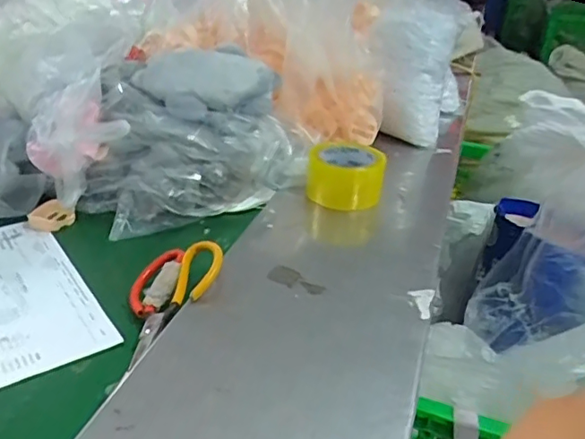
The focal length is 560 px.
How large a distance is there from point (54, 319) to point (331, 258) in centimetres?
31.3

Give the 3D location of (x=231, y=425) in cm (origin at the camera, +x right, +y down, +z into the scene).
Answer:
(-4.8, 16.2, 44.3)

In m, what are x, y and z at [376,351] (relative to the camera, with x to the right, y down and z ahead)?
(0.079, 0.124, 0.526)

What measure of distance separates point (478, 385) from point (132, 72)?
64.1 cm

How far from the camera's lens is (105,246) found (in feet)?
2.344

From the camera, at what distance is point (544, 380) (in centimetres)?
63.0

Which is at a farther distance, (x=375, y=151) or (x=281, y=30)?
(x=281, y=30)

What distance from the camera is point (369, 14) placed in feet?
3.040

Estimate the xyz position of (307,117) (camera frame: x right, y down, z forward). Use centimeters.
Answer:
(2.3, -15.7, 86.6)

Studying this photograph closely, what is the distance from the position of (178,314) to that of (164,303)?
0.034m

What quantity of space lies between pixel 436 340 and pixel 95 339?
46.0 centimetres

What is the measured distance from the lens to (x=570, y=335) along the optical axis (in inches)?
27.05

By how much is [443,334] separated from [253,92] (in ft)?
1.430

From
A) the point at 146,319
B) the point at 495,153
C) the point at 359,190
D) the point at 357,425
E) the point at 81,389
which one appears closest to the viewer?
the point at 357,425

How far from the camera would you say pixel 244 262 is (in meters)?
0.619

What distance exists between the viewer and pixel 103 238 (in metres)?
0.722

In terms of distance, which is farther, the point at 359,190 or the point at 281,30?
the point at 281,30

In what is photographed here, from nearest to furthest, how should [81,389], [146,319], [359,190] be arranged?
1. [81,389]
2. [146,319]
3. [359,190]

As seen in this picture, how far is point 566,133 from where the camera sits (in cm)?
110.8

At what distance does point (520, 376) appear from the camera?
638 millimetres

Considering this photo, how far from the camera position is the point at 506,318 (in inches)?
36.17

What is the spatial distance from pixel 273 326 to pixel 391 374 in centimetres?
12.0

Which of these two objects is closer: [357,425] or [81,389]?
[357,425]
